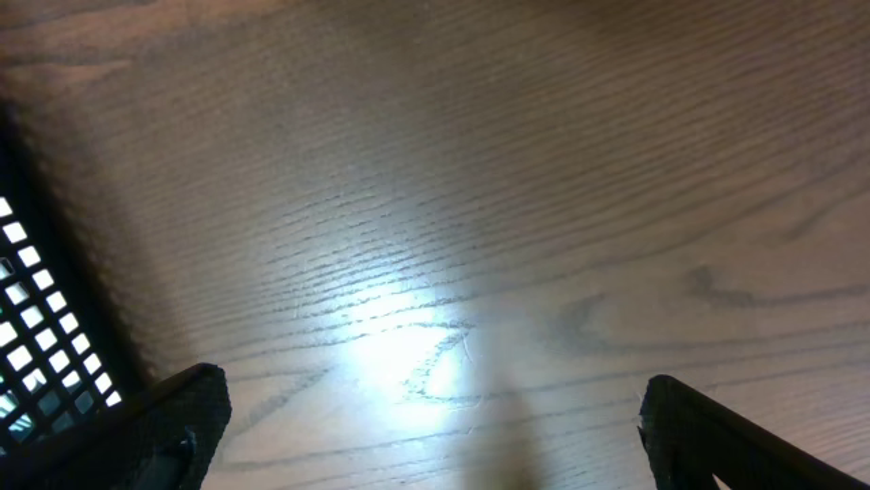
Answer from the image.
Input: The black basket at (68, 369), relative to the gripper: left side or right side? Reply in plain English.
Output: Left, as far as I can tell.
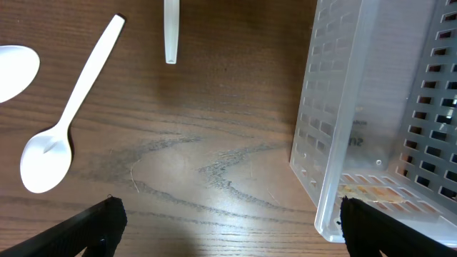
Input: The spoon at (19, 59), relative to the gripper: left side or right side? Reply in plain English.
Output: Left, as far as I can tell.
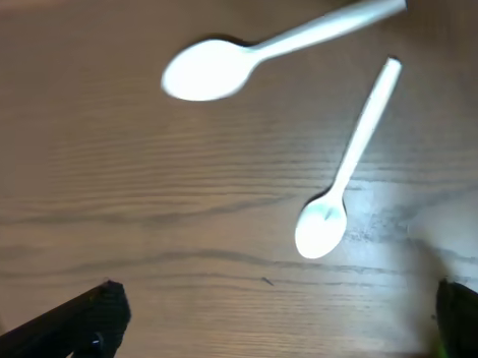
Input: The spoon at (321, 219), relative to the gripper: left side or right side? Reply in plain English.
Output: Right, as far as I can tell.
